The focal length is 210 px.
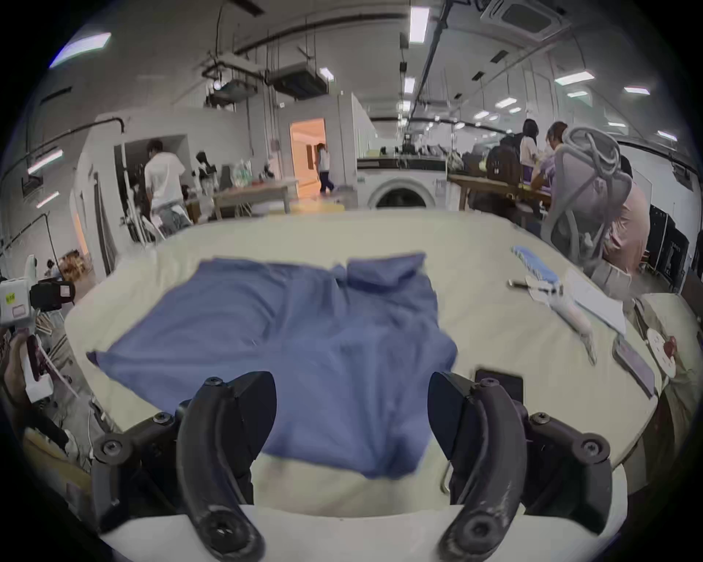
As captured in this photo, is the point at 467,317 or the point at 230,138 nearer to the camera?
the point at 467,317

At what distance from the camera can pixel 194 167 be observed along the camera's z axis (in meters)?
3.392

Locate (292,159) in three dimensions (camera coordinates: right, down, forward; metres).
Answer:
(-1.757, -3.655, 5.400)

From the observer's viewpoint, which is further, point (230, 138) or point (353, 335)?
point (230, 138)

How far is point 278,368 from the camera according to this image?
0.754 feet

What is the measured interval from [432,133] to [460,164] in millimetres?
6507

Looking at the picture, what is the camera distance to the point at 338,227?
75.6 centimetres

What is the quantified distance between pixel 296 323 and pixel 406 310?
162 mm

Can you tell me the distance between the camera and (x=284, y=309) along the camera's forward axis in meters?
0.320

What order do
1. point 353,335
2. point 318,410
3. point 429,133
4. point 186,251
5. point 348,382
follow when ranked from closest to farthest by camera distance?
1. point 318,410
2. point 348,382
3. point 353,335
4. point 186,251
5. point 429,133

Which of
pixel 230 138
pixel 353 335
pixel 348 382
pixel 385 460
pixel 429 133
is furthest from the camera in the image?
pixel 429 133

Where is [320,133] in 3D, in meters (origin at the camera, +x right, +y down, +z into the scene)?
(-0.902, -4.276, 4.999)

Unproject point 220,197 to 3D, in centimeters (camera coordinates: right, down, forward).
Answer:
(-92.8, -59.1, 120.9)

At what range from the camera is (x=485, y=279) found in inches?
14.86

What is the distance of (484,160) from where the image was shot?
3.474 feet

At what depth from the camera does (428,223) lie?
742 mm

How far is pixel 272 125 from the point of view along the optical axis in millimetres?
4669

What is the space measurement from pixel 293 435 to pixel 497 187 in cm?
149.9

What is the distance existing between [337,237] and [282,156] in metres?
6.262

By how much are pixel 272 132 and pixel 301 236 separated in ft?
20.362

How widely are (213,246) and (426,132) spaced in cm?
775.4

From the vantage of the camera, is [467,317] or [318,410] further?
[467,317]

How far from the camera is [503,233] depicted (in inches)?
25.28
